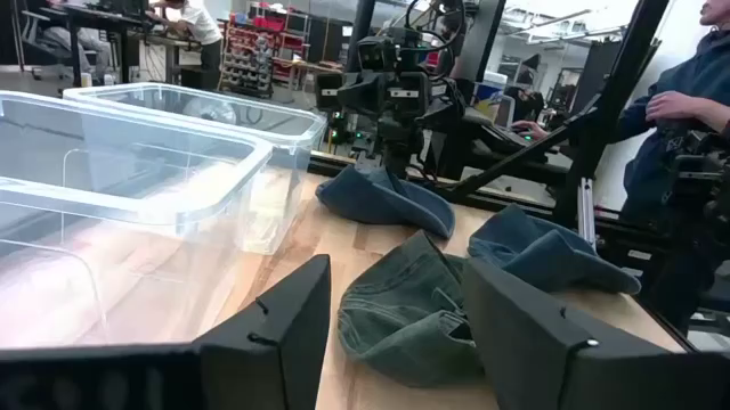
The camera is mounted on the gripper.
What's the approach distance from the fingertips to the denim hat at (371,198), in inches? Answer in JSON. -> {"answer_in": 15.8}
